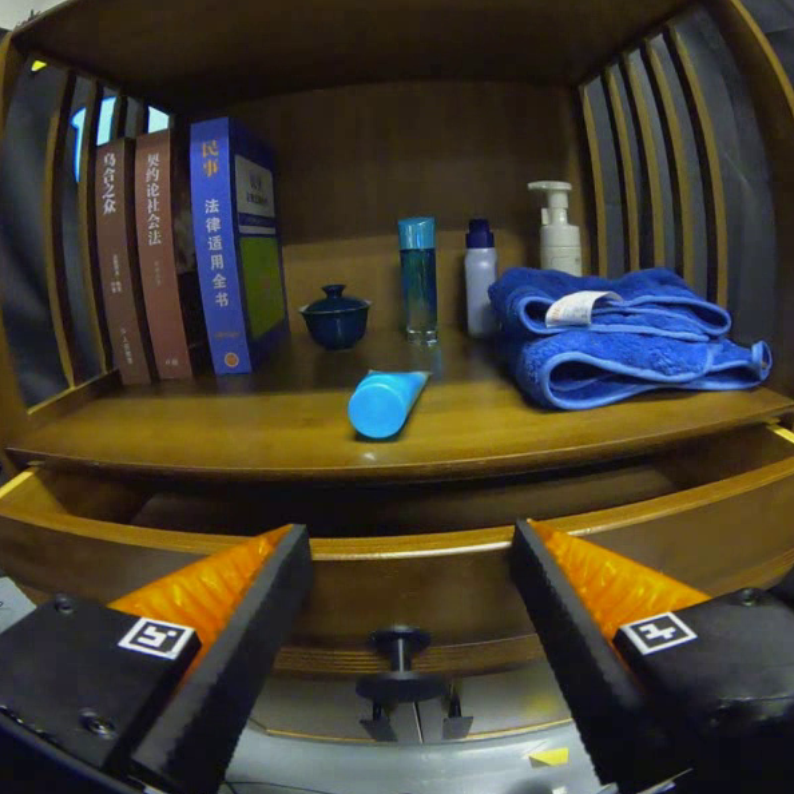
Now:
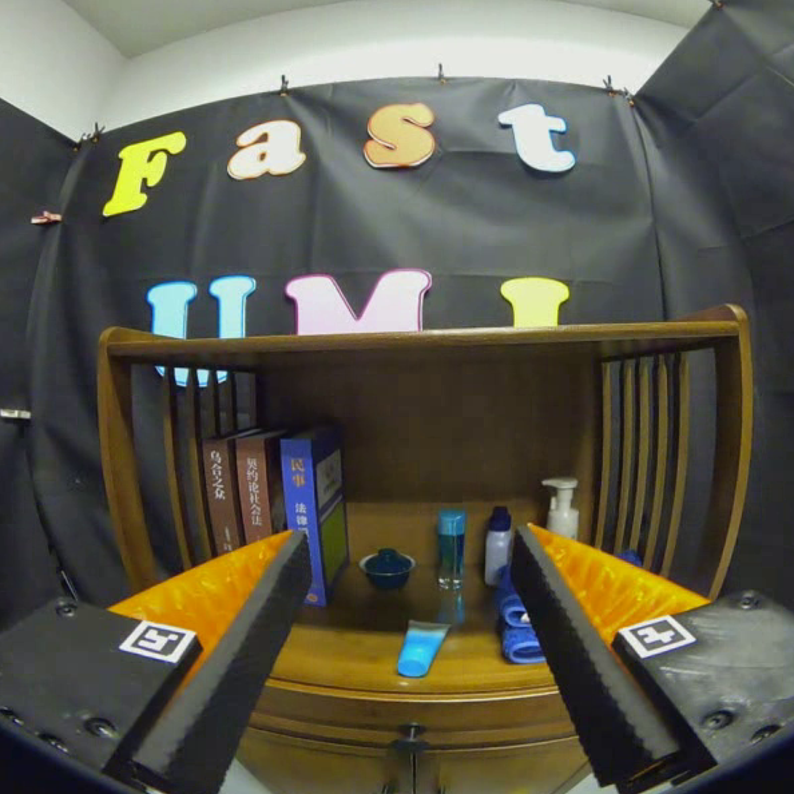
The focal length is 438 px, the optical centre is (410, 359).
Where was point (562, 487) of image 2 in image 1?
[553, 190]
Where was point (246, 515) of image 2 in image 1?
[142, 230]
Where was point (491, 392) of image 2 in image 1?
[454, 107]
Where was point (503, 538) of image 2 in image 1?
[486, 256]
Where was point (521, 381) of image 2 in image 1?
[490, 98]
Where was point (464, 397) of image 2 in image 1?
[422, 113]
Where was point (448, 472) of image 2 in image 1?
[407, 198]
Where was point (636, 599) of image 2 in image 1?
on the gripper
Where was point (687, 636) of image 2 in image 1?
on the gripper
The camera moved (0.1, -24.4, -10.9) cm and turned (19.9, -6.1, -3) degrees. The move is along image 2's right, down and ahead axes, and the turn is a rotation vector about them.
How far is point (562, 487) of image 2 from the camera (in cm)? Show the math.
Same point in image 1: (553, 190)
Lens distortion: too large to triangulate
Depth by eye: about 54.9 cm
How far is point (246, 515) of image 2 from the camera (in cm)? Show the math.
Same point in image 1: (142, 230)
Lens distortion: too large to triangulate
Depth by eye: about 48.9 cm
